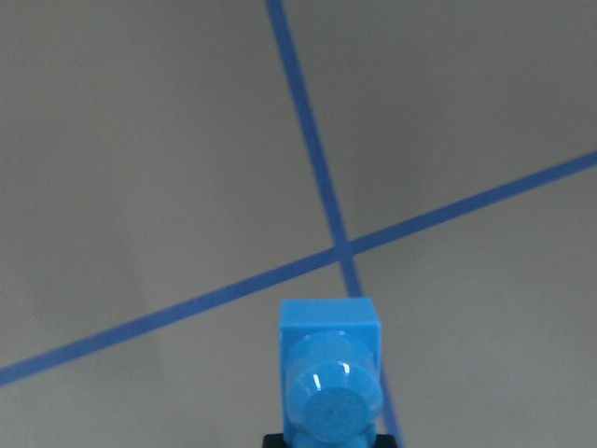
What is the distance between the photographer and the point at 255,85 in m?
0.26

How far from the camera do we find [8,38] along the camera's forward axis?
0.760 feet

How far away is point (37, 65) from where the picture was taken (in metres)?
0.24

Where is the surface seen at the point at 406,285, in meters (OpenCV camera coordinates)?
(0.073, 0.040, 0.295)

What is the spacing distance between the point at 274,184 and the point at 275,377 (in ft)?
0.41

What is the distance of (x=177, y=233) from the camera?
26.1 centimetres

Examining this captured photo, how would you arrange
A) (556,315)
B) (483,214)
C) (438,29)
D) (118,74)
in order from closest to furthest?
(118,74) → (438,29) → (483,214) → (556,315)

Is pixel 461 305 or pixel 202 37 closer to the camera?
pixel 202 37

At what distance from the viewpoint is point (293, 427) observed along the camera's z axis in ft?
0.45

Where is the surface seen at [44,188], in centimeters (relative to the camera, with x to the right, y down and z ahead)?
(-14.3, -2.2, 24.4)

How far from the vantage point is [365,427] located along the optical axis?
12.8 cm

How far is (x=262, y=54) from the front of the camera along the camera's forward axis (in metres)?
0.26

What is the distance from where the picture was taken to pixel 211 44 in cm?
25.3

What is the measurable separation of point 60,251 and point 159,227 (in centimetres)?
5.7

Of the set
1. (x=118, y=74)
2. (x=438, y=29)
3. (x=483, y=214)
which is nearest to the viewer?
(x=118, y=74)

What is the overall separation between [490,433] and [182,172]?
0.948 ft

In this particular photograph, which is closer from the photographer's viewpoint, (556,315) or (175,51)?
(175,51)

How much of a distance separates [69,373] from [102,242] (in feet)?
0.27

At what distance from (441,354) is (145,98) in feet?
0.84

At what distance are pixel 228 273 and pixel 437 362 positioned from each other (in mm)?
161

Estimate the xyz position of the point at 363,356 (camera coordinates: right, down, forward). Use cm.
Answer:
(2.0, 4.0, 13.3)

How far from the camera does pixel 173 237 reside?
26.1cm

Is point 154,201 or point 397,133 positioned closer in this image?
point 154,201
